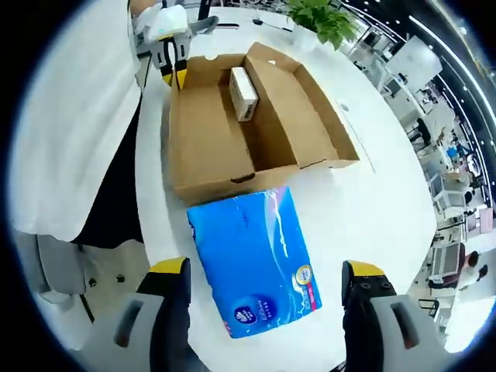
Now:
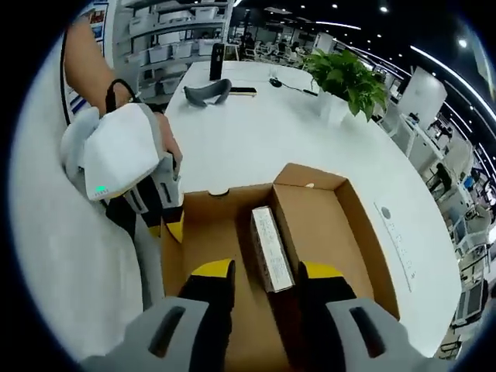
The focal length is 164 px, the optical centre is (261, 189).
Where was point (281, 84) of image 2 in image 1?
[262, 23]
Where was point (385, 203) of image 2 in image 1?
[345, 102]
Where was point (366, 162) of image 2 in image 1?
[331, 77]
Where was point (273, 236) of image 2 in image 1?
[245, 78]
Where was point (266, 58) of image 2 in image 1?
[252, 6]
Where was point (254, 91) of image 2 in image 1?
[237, 25]
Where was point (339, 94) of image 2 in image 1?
[308, 27]
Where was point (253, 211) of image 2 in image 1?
[232, 68]
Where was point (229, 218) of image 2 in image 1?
[215, 82]
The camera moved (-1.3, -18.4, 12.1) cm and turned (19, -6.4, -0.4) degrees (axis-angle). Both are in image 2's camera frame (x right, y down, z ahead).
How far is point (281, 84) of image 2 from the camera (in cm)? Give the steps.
Match in image 1: (262, 23)
Lens distortion: too large to triangulate
Depth by eye ≈ 77.1 cm
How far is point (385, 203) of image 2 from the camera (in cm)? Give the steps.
Match in image 1: (345, 102)
Lens distortion: too large to triangulate
Depth by eye ≈ 38.9 cm
